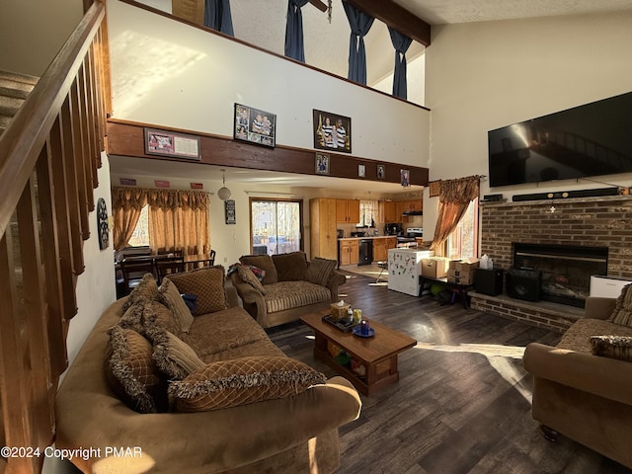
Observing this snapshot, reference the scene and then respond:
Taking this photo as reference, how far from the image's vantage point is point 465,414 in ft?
6.12

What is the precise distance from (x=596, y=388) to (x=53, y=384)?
245 cm

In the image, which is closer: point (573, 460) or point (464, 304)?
point (573, 460)

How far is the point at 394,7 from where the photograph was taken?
4.46 m

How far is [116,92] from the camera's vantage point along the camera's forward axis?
2.56m

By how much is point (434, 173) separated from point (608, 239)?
100 inches

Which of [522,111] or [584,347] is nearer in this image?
[584,347]

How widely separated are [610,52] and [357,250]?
5732mm

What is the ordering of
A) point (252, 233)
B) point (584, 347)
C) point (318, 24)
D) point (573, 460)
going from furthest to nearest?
point (252, 233) > point (318, 24) > point (584, 347) > point (573, 460)

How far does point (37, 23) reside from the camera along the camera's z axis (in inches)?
91.0

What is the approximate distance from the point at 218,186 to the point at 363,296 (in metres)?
3.96

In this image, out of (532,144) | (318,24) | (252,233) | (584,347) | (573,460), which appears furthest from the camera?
(252,233)

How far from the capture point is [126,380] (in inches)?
38.5

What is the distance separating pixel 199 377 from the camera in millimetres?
974

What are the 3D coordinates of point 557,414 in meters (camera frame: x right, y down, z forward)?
(1.45, 1.06, 1.57)

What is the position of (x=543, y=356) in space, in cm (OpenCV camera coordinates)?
(134, 70, 154)

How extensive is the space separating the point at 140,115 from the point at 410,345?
3.36m

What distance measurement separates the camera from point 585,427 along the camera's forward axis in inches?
57.9

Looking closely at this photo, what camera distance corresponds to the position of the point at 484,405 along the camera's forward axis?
76.7 inches

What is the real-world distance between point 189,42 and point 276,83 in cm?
105

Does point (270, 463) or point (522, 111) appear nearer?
point (270, 463)

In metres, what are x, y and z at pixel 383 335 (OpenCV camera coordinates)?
(0.60, 0.87, 2.31)

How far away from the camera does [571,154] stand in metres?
3.29
